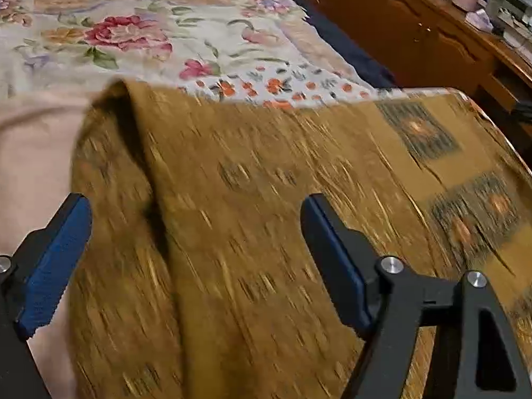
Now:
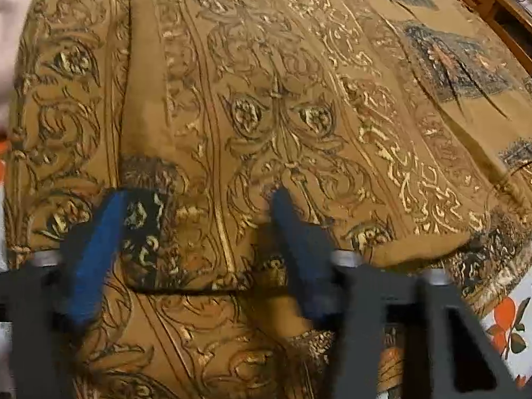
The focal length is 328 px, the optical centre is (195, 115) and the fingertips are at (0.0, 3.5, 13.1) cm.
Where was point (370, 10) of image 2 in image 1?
[401, 195]
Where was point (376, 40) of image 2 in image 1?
[405, 240]
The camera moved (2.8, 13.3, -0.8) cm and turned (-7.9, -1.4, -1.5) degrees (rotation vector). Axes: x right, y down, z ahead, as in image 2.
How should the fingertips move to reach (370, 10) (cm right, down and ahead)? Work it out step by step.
In image 1: (401, 195)
Lens distortion: too large to triangulate
Depth ≈ 24.3 cm
Right of the camera ≈ 15.2 cm
Down from the camera ≈ -9.1 cm
Offset = (right, down, depth) - fingertips = (15.2, -9.1, 24.3) - (0.0, 3.5, 13.1) = (15.2, -12.6, 11.2) cm
Between the fingers? no
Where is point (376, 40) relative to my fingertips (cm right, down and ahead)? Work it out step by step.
In image 1: (405, 240)
Lens distortion: too large to triangulate
Depth ≈ 21.6 cm
Right of the camera ≈ 13.7 cm
Down from the camera ≈ -5.7 cm
Offset = (right, down, depth) - fingertips = (13.7, -5.7, 21.6) - (0.0, 3.5, 13.1) = (13.7, -9.2, 8.5) cm
Between the fingers? no
